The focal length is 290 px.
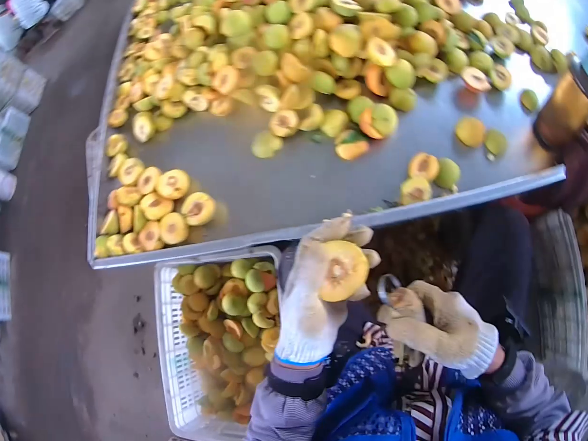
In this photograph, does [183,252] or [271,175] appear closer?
[183,252]

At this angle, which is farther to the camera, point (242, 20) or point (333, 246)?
point (242, 20)

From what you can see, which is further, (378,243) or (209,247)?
(378,243)

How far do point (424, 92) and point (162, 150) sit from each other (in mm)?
633

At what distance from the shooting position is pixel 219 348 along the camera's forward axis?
72.5 centimetres

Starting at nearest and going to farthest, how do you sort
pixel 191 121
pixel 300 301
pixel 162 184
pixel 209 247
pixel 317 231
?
pixel 300 301
pixel 317 231
pixel 209 247
pixel 162 184
pixel 191 121

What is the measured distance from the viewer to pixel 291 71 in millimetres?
513

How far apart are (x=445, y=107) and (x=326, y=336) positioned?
481 millimetres

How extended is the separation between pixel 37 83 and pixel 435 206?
2.995 meters

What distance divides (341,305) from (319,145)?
0.334 m

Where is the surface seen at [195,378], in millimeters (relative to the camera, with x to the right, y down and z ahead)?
(-289, 508, 784)

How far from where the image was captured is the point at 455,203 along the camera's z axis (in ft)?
1.369

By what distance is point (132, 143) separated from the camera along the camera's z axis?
70.3cm

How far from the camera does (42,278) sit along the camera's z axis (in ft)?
3.920

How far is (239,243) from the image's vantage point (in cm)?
49.4

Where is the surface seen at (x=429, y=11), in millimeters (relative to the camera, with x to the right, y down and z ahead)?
(320, -436, 461)

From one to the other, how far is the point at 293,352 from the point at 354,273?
0.103 metres

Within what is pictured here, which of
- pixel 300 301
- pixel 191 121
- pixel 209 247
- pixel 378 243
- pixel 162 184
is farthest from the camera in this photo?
pixel 378 243

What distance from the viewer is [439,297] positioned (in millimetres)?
252

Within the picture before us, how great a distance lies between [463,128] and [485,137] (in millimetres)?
51

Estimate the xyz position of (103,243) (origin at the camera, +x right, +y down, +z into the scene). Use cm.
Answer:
(-44.0, 6.3, 57.0)

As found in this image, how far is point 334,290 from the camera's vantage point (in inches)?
11.38

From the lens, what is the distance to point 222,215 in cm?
57.7
